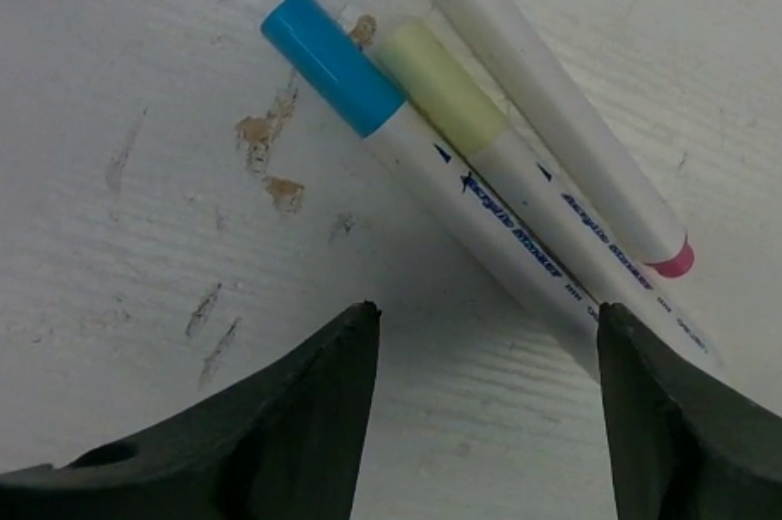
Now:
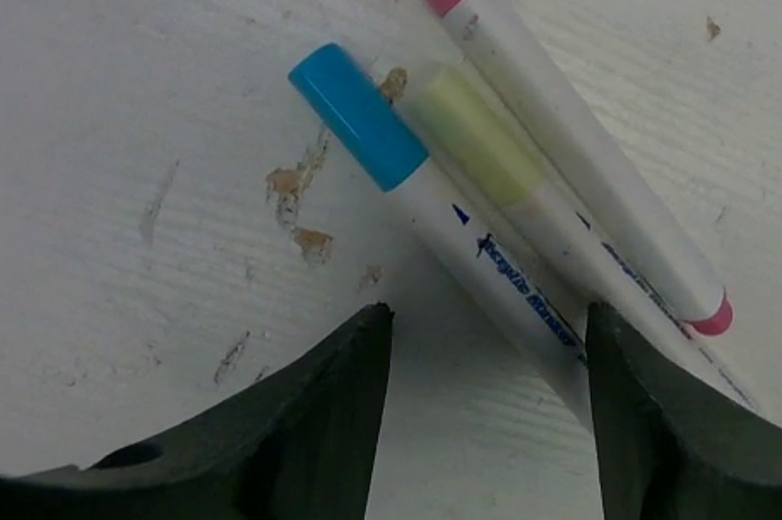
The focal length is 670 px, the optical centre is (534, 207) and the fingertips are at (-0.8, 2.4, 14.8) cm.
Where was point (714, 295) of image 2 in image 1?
[676, 238]
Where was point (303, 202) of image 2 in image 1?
[274, 151]
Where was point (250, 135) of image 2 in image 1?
[220, 84]
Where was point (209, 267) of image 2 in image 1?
[179, 218]
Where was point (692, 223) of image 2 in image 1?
[654, 169]
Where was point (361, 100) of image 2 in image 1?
[336, 45]
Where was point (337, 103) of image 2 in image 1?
[314, 48]
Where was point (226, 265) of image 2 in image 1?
[196, 216]
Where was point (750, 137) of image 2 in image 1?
[708, 85]
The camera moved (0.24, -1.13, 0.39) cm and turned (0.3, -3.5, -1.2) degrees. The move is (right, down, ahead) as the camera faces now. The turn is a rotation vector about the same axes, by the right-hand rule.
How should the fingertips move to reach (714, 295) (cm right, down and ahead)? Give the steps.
Match in image 1: (676, 238)
Lens distortion: small
With the camera's turn undone = (676, 238) rotated by (-0.3, 3.5, 1.2) degrees = (719, 245)
Parallax in y = 245 − 295 = -50 px
Pixels from centre = 245 − 207 = 38 px
Depth = (focal length × move down − pixels from centre × move ahead) ÷ parallax = (670 × (-1.13) − 38 × 0.39) ÷ (-50) = (-757.1 − 14.82) ÷ (-50) = -771.92 ÷ (-50) = 15.4 cm
Right of the camera = (x − centre x) × depth ÷ focal length = (714 − 534) × 15.4 ÷ 670 = 4.1 cm
Down from the camera = (y − centre y) × depth ÷ focal length = (295 − 207) × 15.4 ÷ 670 = 2.0 cm
From the fingertips = (right, down, depth) − fingertips = (4.1, 2.0, 15.4) − (-0.8, 2.4, 14.8) = (4.9, -0.4, 0.6) cm
Would the fingertips close on that exact spot? maybe
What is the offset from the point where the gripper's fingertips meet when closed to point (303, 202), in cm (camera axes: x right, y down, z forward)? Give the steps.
Match in image 1: (274, 151)
Lens distortion: small
With the camera's turn undone = (274, 151) rotated by (-0.3, 3.5, 1.2) degrees = (321, 151)
Parallax in y = 151 − 202 = -51 px
Pixels from centre = 151 − 207 = -56 px
Depth = (focal length × move down − pixels from centre × move ahead) ÷ parallax = (670 × (-1.13) − (-56) × 0.39) ÷ (-51) = (-757.1 − (-21.84)) ÷ (-51) = -735.26 ÷ (-51) = 14.4 cm
Right of the camera = (x − centre x) × depth ÷ focal length = (303 − 534) × 14.4 ÷ 670 = -5.0 cm
Down from the camera = (y − centre y) × depth ÷ focal length = (202 − 207) × 14.4 ÷ 670 = -0.1 cm
From the fingertips = (right, down, depth) − fingertips = (-5.0, -0.1, 14.4) − (-0.8, 2.4, 14.8) = (-4.2, -2.5, -0.4) cm
Would the fingertips close on that exact spot? no
